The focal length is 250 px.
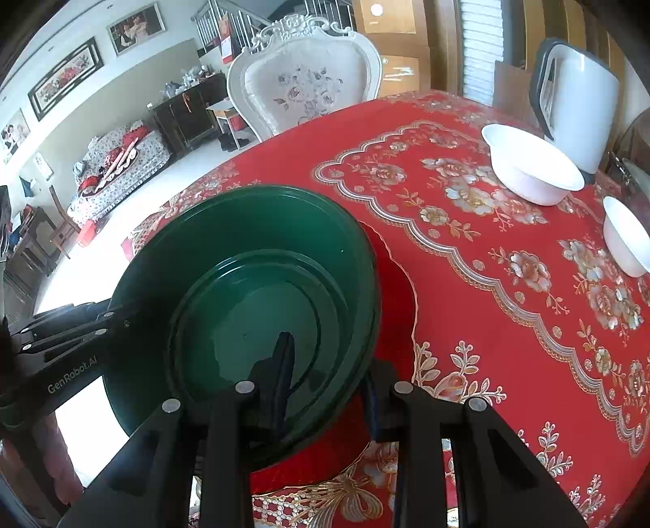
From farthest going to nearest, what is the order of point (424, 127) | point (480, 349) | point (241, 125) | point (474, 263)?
point (241, 125)
point (424, 127)
point (474, 263)
point (480, 349)

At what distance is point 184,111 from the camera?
2.183 metres

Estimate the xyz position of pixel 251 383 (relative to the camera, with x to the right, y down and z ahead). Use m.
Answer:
(-0.025, 0.037, 0.079)

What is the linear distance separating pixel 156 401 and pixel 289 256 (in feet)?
0.481

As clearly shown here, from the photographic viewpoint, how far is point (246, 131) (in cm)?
228.7

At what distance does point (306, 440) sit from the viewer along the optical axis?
7.3cm

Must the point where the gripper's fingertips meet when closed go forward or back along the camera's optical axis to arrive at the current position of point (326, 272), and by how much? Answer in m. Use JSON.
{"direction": "forward", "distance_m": 0.040}

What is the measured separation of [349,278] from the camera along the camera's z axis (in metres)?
0.143

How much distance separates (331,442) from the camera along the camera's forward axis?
130mm

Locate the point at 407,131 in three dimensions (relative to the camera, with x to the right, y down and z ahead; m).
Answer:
(0.141, -0.240, 0.350)

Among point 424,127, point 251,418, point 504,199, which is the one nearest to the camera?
point 251,418

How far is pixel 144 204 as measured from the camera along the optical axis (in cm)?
205.0

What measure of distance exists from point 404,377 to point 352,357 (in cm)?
8.7

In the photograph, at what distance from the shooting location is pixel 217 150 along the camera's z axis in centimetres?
234.3

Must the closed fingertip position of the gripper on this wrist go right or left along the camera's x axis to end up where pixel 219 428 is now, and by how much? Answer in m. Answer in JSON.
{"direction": "left", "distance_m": 0.030}

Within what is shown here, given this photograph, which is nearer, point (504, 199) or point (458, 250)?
point (458, 250)

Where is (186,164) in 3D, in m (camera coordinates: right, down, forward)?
(-1.540, -1.264, 2.347)

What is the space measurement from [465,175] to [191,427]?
346mm

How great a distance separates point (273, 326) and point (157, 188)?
9.316ft

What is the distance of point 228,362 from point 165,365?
2.16 inches

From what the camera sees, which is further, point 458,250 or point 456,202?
point 456,202

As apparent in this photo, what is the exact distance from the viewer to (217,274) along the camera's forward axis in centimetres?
19.5

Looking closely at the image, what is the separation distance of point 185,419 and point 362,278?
0.294 ft

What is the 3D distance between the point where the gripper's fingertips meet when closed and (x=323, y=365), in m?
0.021

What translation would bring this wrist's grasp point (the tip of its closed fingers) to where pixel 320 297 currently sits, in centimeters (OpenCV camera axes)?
(-0.2, -2.2, 3.9)

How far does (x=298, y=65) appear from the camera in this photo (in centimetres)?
56.5

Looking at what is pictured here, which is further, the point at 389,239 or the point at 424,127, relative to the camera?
the point at 424,127
